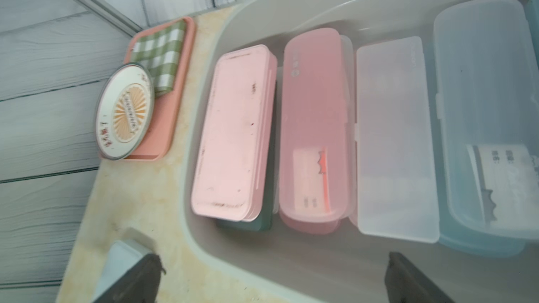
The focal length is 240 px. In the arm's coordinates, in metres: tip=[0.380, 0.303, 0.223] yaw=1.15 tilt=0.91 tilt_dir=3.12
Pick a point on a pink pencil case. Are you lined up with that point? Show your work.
Pink pencil case: at (236, 128)
Going straight down, the gripper lands at: (352, 230)
Offset right in the image ~ -0.112 m
Offset up in the image ~ 0.099 m
Image right, in the arm's axes = (cos(yaw), sin(yaw)) = (cos(1.15), sin(1.15)) = (0.408, 0.913)
Image up, in the arm's axes = (-sin(yaw), cos(yaw)) = (-0.913, 0.408)
Move = offset right * image right + offset up * image up = -0.112 * (0.408, 0.913) + 0.099 * (-0.913, 0.408) = (-0.136, -0.062) m
Target = tip + move = (0.380, 0.303) + (-0.136, -0.062) = (0.244, 0.241) m
Distance to move = sqrt((-0.136)**2 + (-0.062)**2) = 0.149 m
Lined up (within 0.02 m)? 0.149 >= 0.02, so no
